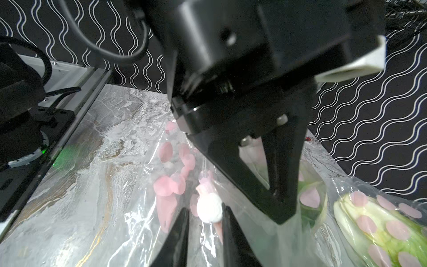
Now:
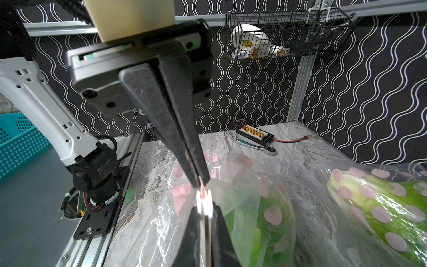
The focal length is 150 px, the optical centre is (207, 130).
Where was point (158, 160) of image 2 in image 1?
[125, 116]
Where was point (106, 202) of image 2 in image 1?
[12, 163]
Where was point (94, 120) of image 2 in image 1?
[24, 21]
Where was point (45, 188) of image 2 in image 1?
out of view
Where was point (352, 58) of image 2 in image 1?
[399, 63]
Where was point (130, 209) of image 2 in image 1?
[59, 183]
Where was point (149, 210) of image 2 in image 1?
[93, 192]
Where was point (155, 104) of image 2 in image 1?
moved
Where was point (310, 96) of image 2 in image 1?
[324, 94]
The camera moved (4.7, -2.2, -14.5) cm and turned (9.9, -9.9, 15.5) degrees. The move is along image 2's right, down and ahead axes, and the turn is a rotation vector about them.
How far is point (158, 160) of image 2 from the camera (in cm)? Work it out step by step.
In image 1: (125, 116)
Lens distortion: small
Corrected for the turn = (125, 116) rotated by (-9.9, 9.9, -15.5) degrees = (158, 159)
Disparity in y = 159 - 160 = -1 px, too small to triangulate
Depth by eye ≈ 52.8 cm
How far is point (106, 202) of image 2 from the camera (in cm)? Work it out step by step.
In image 1: (12, 163)
Lens distortion: small, but non-square pixels can throw off triangulation
Depth by eye ≈ 38.0 cm
